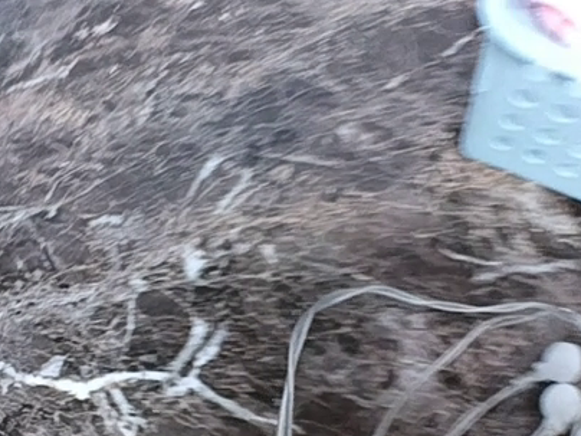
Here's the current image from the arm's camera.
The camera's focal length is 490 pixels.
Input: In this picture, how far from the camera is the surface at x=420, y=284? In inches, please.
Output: 7.3
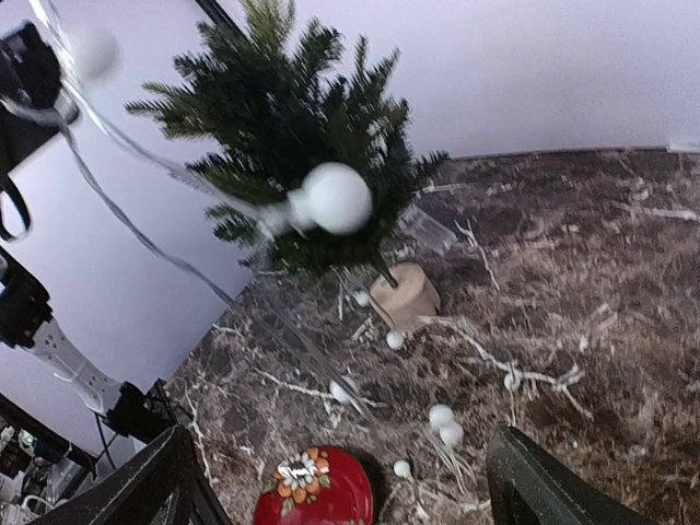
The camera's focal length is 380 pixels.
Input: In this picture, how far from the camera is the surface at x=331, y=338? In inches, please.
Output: 21.2
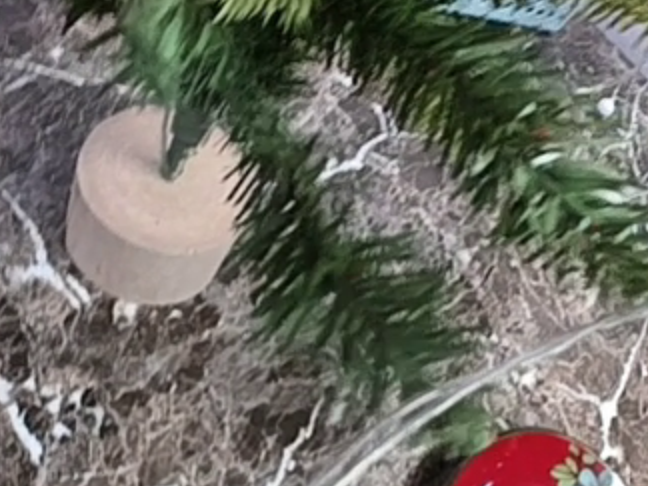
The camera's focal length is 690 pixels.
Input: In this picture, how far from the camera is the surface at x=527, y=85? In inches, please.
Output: 5.1
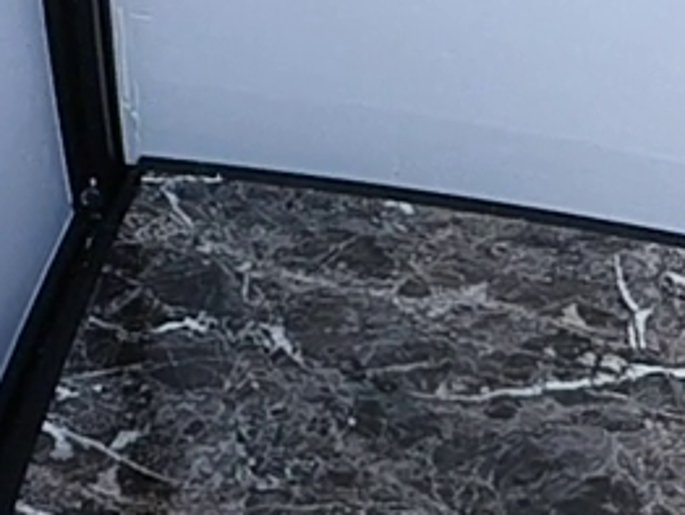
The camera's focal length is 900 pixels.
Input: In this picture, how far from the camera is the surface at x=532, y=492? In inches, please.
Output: 15.2
